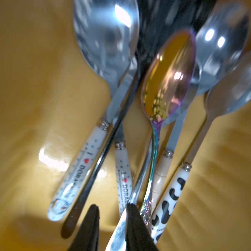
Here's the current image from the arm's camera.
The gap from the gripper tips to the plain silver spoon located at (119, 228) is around 43 mm.
